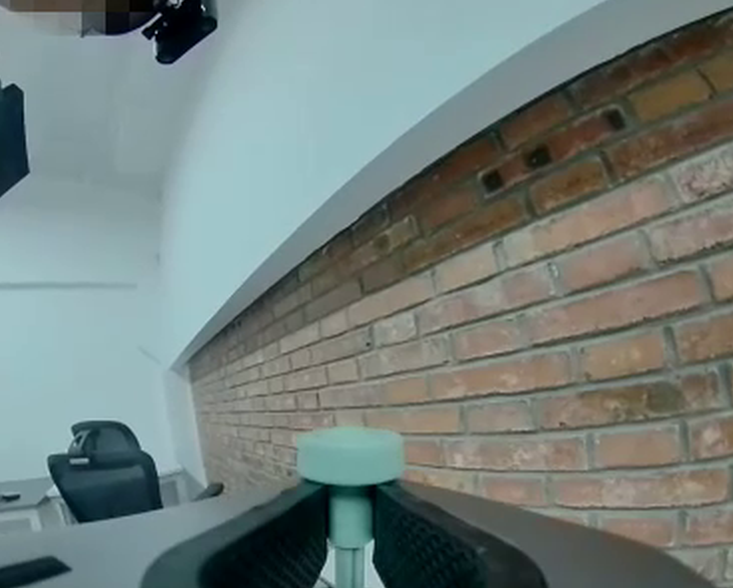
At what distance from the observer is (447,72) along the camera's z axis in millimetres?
339

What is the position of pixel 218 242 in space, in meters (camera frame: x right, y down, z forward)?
(-0.508, -0.188, 0.976)

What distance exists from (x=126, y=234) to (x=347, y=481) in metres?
2.989

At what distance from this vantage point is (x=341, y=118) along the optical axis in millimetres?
490

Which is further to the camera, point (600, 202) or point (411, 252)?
point (411, 252)

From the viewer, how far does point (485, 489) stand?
405 millimetres

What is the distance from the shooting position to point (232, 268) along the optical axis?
2.811 ft

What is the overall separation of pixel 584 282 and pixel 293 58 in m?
0.769

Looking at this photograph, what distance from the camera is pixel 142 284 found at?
2.146 meters

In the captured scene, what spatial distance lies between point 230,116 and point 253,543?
4.070ft

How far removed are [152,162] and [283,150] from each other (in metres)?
2.440

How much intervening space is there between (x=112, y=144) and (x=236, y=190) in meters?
2.117

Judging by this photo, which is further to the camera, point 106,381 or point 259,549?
point 106,381

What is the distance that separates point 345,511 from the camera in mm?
89

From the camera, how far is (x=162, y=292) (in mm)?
2118

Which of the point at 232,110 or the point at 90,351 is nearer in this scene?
the point at 232,110

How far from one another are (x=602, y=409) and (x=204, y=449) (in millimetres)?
2257

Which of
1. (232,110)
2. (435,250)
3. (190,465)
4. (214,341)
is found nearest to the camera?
(435,250)

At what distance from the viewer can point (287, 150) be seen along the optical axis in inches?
24.56

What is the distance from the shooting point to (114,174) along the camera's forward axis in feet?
7.089

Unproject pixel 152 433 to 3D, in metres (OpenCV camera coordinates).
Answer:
(-1.607, 1.007, 1.793)

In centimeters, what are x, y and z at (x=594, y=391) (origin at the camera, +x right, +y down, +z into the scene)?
(29.2, 11.5, 32.0)

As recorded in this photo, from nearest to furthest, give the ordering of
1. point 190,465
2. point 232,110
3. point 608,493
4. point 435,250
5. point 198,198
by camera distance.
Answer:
point 608,493 < point 435,250 < point 232,110 < point 198,198 < point 190,465
